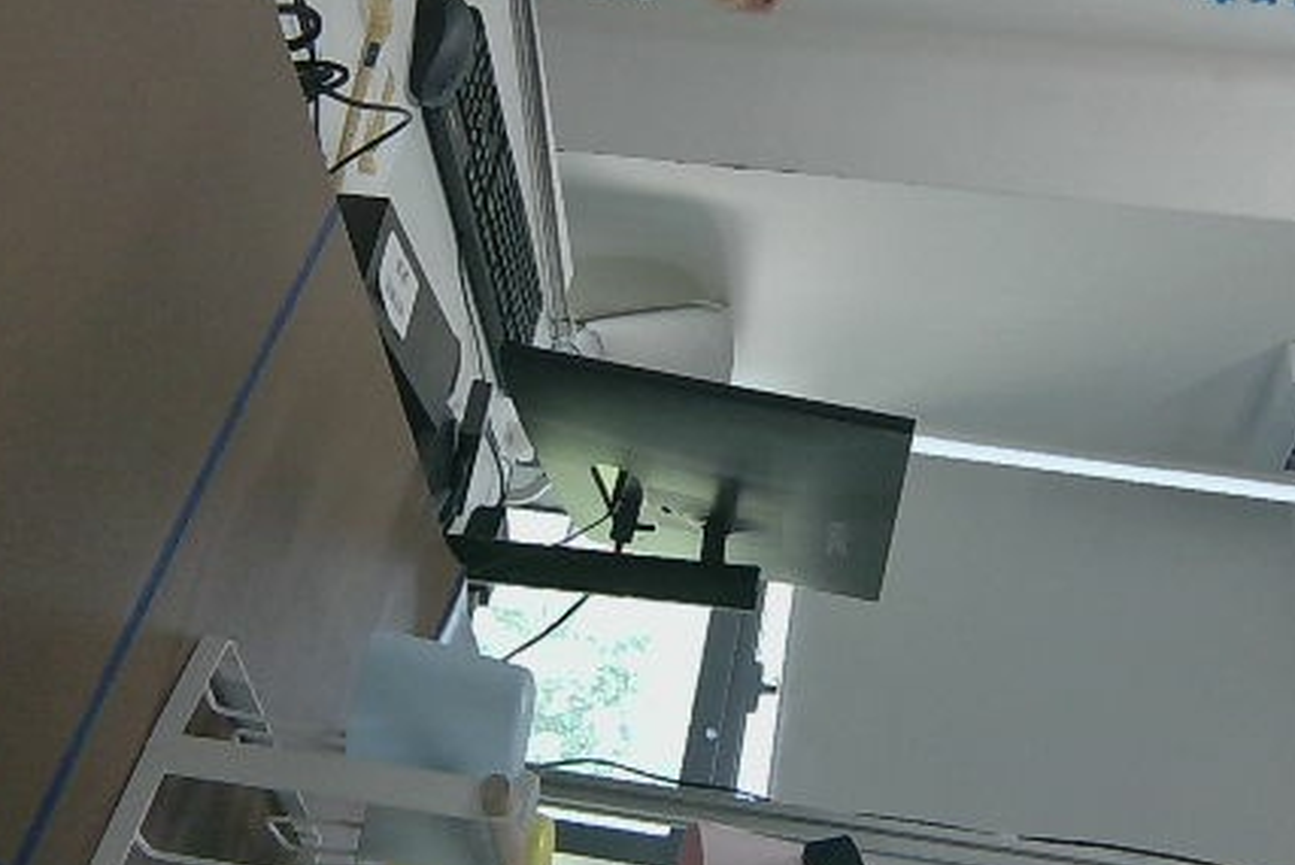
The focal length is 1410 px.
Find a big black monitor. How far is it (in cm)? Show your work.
Location: (708, 478)
Edge pixels: (536, 447), (897, 515)
Apparent span = √((897 − 536)² + (515 − 447)²) = 367 px
Actual span ≈ 31.1 cm
Depth = focal length × actual span / apparent span = 1410 × 31.1 / 367 = 119.5 cm
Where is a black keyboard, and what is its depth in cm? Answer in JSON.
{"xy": [453, 83], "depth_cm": 121.2}
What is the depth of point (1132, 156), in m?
2.393
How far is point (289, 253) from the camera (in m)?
0.752
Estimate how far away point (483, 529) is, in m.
1.489
